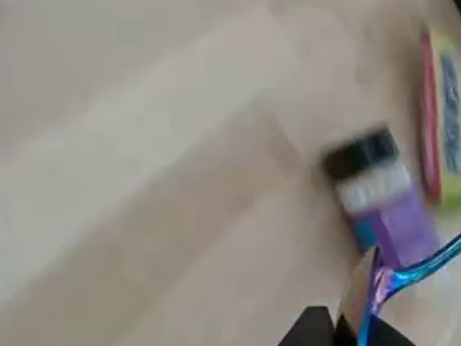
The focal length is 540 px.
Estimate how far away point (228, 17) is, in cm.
32.5
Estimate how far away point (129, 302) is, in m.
0.25
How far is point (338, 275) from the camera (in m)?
0.34
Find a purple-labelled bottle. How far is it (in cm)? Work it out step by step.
Location: (379, 195)
Endpoints: (347, 217), (415, 187)
Size in the image = √((415 - 347)² + (217 - 187)²) = 74 px
Actual size ≈ 4.6 cm
Depth = focal length × actual size / size in the image = 540 × 4.6 / 74 = 33.6 cm
